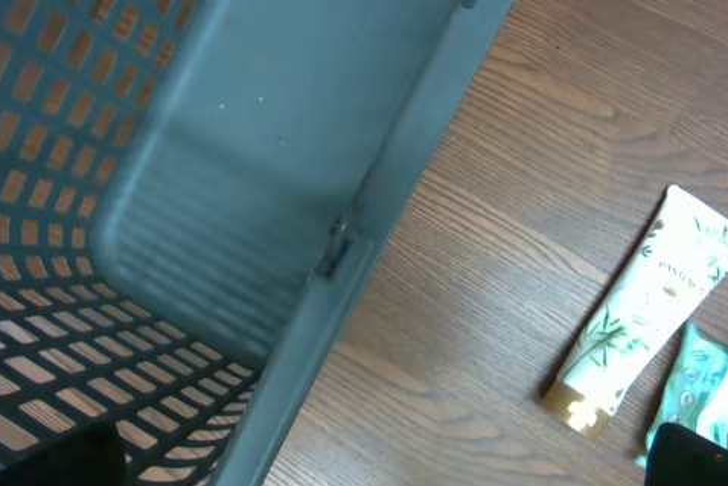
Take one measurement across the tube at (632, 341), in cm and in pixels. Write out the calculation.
True size ≈ 21.2 cm
Edges: (578, 430), (714, 210)
Size in the image = sqrt((714 - 578)^2 + (430 - 210)^2) = 259 px
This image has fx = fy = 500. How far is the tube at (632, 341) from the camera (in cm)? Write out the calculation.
Distance from the camera = focal length * true size / size in the image = 500 * 21.2 / 259 = 40.9 cm
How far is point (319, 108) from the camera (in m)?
0.45
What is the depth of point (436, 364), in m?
0.43
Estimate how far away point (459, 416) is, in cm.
42.6
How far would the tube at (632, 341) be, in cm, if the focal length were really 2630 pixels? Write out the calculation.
Distance from the camera = focal length * true size / size in the image = 2630 * 21.2 / 259 = 215.3 cm
